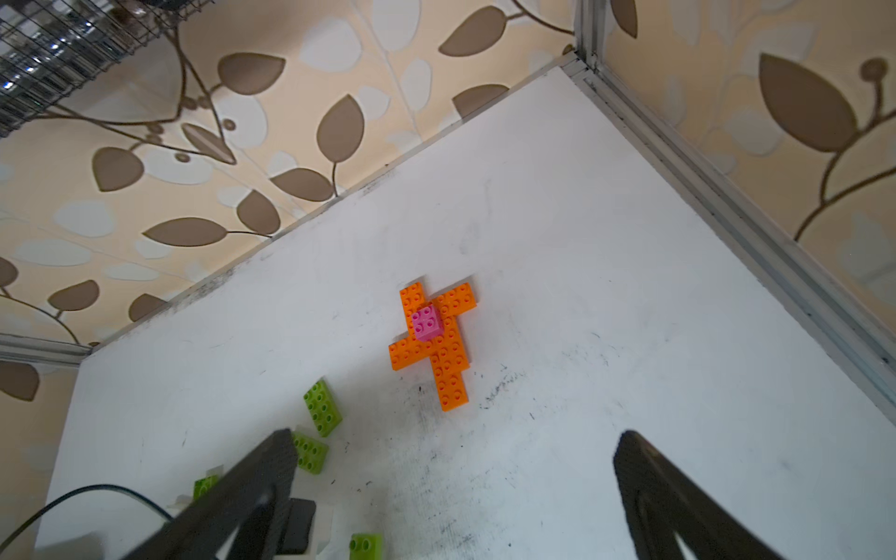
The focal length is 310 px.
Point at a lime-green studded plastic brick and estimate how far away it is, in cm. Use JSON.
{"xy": [318, 397], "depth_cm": 43.9}
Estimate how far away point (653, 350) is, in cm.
33.0
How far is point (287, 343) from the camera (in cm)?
50.5
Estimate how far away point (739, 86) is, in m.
0.296
